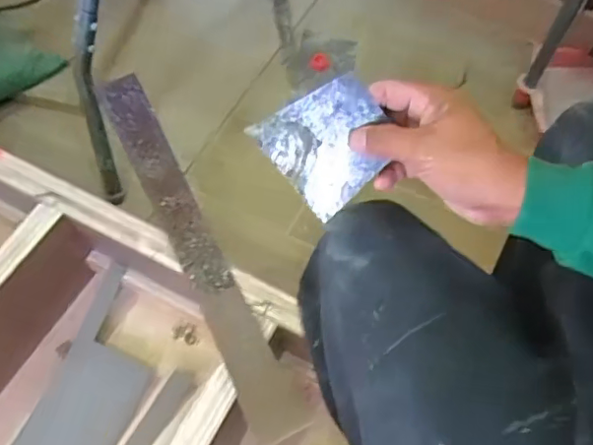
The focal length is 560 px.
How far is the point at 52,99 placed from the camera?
1117mm

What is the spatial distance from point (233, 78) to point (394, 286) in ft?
2.56

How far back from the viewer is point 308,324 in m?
0.58

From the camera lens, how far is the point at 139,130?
2.068 ft

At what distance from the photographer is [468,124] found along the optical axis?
0.40 metres

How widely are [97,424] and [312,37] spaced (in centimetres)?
86.2

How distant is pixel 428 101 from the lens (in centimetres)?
41.6

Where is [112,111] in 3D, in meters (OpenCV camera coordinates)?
(-0.199, -0.120, 0.618)

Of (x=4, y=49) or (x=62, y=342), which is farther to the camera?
(x=4, y=49)

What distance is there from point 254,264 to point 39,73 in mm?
559

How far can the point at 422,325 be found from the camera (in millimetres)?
451

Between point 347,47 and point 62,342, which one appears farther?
point 347,47

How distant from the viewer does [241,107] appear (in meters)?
1.16

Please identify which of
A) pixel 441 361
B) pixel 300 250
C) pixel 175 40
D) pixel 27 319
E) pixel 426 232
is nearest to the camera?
pixel 441 361

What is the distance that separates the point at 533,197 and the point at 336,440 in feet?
0.94

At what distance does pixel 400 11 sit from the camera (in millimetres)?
1222

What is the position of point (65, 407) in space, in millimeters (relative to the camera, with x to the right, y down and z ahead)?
(-321, 257, 788)

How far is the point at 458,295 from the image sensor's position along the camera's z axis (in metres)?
0.47

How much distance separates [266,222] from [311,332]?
0.50m

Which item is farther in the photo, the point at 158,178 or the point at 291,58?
the point at 291,58

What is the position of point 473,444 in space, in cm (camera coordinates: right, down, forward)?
(12.9, 16.2, 39.6)

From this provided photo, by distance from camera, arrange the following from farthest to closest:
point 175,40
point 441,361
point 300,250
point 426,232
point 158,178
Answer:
point 175,40, point 300,250, point 158,178, point 426,232, point 441,361

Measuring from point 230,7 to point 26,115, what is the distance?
0.48 metres
